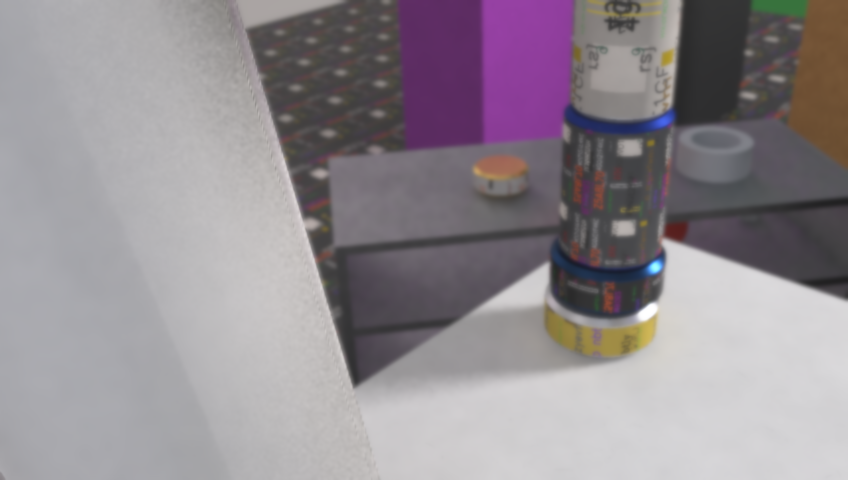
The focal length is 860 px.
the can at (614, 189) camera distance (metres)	0.57
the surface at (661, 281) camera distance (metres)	0.63
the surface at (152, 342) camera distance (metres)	0.15
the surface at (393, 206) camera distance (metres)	1.30
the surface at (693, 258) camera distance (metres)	0.76
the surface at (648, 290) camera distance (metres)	0.62
